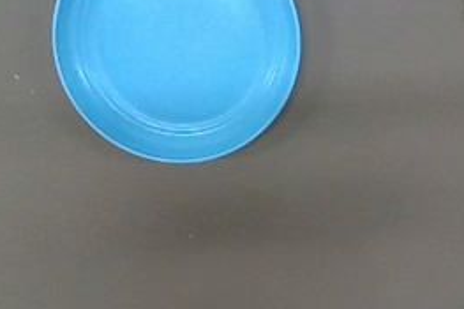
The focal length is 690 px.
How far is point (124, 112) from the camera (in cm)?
57.2
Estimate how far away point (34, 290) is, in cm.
62.2
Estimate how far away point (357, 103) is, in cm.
58.3
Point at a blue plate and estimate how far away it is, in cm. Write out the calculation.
Position in the image: (177, 29)
Endpoints: (53, 39), (299, 39)
Apparent size = 299 − 53 = 246 px
Real size ≈ 19.6 cm
Depth = focal length × real size / apparent size = 690 × 19.6 / 246 = 55.0 cm
